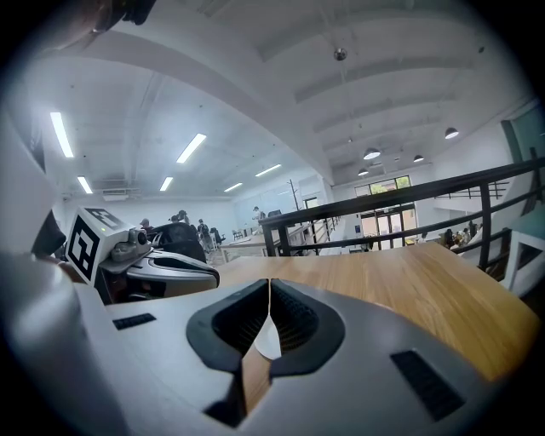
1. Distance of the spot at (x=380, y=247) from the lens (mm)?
~6045 mm
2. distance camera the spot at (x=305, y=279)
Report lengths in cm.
~46.5 cm
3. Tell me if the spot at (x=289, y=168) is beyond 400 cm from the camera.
Yes
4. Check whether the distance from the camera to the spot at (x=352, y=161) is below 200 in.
No
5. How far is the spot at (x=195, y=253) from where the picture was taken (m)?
~0.716 m
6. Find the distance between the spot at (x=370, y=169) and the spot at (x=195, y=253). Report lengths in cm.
~808.6 cm
